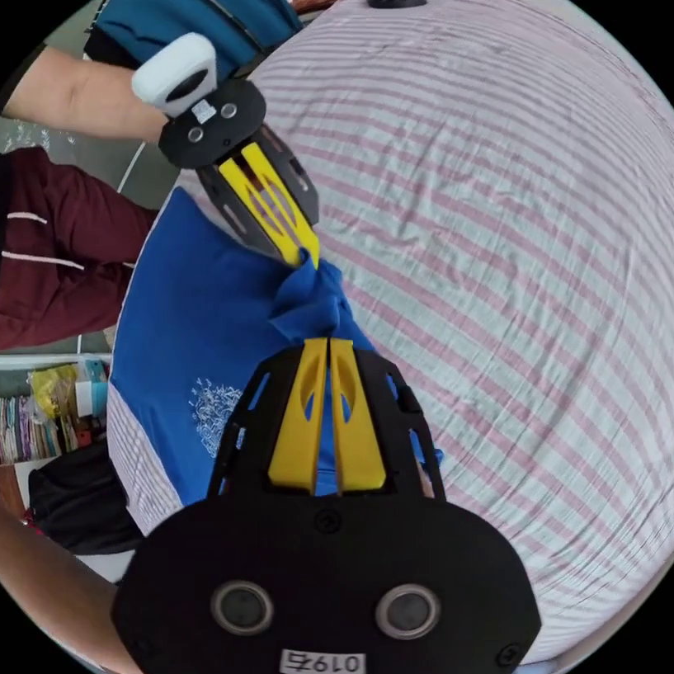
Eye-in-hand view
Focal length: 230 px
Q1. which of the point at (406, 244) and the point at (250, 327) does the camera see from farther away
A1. The point at (250, 327) is further away.

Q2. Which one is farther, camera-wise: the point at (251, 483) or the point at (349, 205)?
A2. Looks like the point at (349, 205).

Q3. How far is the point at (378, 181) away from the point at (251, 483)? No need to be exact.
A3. Approximately 11 inches.

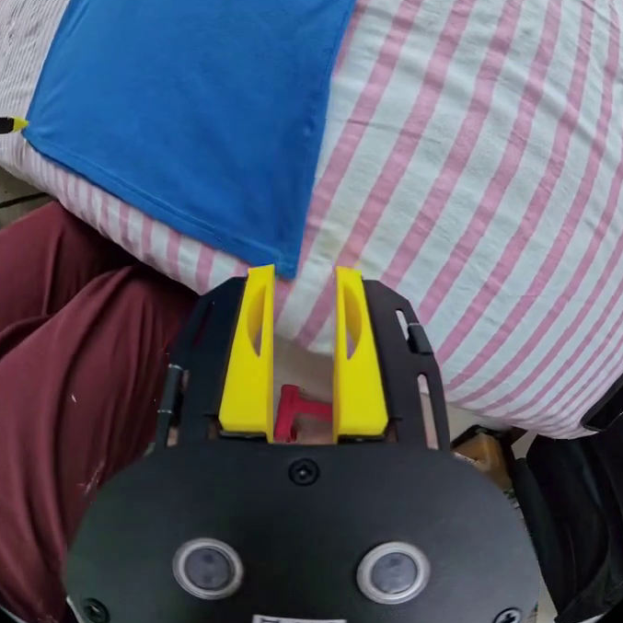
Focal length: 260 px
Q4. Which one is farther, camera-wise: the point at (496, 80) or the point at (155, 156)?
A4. Looks like the point at (155, 156).

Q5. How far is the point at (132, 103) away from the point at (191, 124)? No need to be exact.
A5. Approximately 4 inches.

